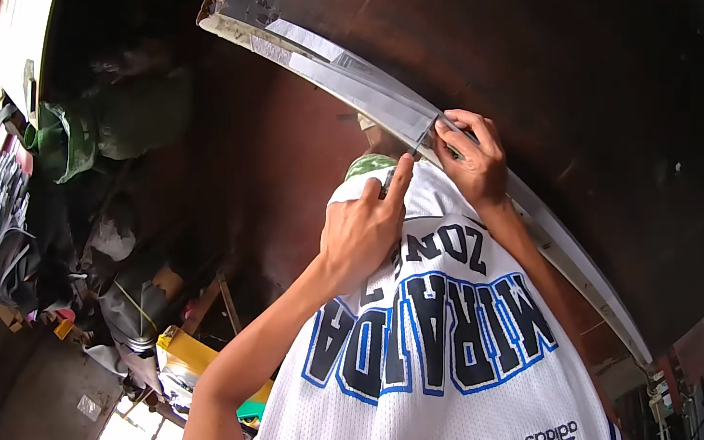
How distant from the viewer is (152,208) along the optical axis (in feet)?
4.509

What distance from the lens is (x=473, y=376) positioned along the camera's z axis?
18.9cm

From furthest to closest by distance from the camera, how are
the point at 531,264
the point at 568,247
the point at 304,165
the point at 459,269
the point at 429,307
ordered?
1. the point at 304,165
2. the point at 568,247
3. the point at 531,264
4. the point at 459,269
5. the point at 429,307

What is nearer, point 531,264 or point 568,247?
point 531,264

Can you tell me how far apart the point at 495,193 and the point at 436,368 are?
0.250 m

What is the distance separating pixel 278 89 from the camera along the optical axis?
3.822 feet

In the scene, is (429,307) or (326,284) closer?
(429,307)

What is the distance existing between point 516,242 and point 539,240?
0.593ft

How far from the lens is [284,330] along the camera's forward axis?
29.5 cm

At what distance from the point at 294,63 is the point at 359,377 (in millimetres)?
362

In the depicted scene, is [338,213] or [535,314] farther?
[338,213]

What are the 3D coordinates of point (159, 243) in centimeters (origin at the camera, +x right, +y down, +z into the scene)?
(-107.4, 12.1, 140.3)

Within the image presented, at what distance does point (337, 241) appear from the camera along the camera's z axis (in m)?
0.311

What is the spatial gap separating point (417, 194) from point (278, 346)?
11.25 inches

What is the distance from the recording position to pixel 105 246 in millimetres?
1693

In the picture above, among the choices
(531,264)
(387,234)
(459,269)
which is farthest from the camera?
(531,264)

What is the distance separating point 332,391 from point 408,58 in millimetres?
396

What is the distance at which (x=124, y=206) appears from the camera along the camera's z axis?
1491 mm

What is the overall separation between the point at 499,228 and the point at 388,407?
278 millimetres

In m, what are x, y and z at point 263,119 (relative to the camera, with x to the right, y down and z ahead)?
(-0.396, -0.454, 1.245)

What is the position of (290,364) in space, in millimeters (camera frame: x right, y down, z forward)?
(-54, 127, 235)

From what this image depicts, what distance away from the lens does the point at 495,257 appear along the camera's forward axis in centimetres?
30.8

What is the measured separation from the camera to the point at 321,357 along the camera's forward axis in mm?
234
